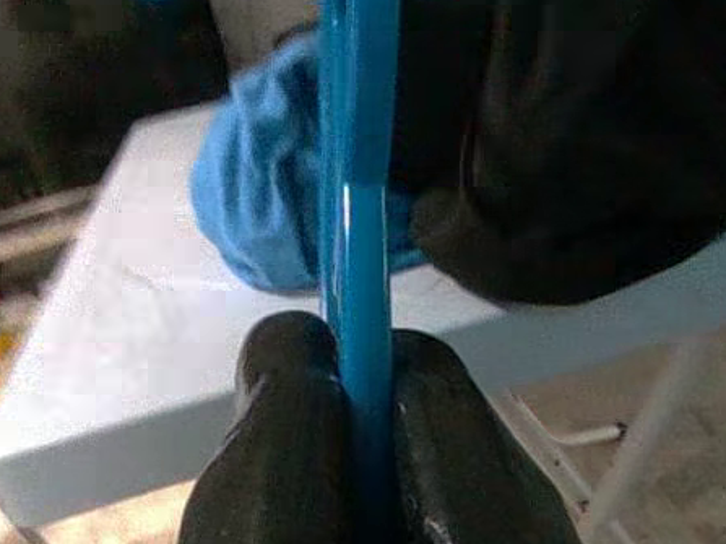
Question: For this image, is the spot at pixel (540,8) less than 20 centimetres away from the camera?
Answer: no

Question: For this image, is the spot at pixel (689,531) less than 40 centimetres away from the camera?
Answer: no

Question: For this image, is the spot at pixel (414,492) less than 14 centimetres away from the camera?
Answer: yes

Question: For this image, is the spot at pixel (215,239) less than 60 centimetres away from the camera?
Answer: yes

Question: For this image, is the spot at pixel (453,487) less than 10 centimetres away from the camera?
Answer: yes

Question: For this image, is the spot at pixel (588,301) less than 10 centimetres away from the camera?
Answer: no

